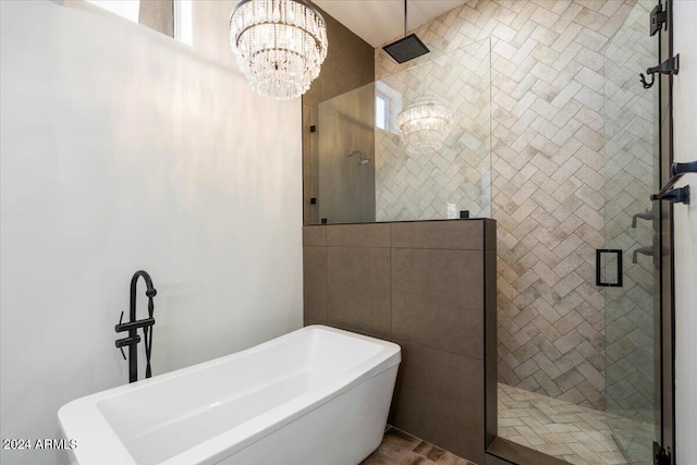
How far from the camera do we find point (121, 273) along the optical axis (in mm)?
1763

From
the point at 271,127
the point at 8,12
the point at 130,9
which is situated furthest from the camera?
the point at 271,127

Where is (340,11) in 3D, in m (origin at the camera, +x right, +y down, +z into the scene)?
(-0.08, -2.05, 2.98)

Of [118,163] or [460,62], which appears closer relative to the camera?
[118,163]

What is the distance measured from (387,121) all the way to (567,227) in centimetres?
158

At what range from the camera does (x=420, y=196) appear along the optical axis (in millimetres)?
2182

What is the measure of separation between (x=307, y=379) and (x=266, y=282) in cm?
78

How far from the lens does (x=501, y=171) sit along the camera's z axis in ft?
8.98

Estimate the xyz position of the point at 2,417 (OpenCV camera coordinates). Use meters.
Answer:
(-1.52, 0.81, 1.41)

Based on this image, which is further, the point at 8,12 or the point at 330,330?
the point at 330,330

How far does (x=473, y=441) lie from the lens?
6.04 feet

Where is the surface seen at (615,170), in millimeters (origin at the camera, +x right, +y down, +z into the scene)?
(1594, -370, 1912)

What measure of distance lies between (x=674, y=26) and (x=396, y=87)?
1451mm

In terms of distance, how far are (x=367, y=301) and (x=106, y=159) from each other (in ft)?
5.92

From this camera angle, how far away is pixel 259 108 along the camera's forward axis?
2.46 metres

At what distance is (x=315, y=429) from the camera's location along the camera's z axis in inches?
54.8

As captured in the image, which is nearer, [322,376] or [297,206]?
[322,376]

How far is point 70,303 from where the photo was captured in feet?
5.24

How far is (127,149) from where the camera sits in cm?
179

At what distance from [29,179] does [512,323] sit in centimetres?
324

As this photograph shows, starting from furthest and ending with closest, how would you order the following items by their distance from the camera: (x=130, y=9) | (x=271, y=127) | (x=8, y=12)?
(x=271, y=127) → (x=130, y=9) → (x=8, y=12)

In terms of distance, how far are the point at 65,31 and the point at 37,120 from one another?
0.49 metres

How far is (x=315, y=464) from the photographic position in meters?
1.42
